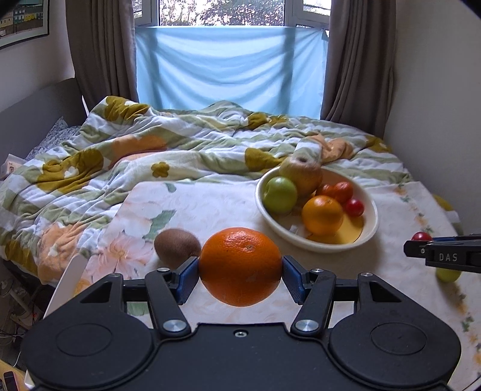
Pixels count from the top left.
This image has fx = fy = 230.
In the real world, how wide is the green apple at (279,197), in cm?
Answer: approx. 4.9 cm
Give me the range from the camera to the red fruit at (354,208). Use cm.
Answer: approx. 32.4 cm
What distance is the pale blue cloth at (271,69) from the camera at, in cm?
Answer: approx. 126.0 cm
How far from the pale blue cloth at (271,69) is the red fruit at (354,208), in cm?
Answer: approx. 131.5 cm
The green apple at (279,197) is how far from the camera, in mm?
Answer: approx. 310 mm
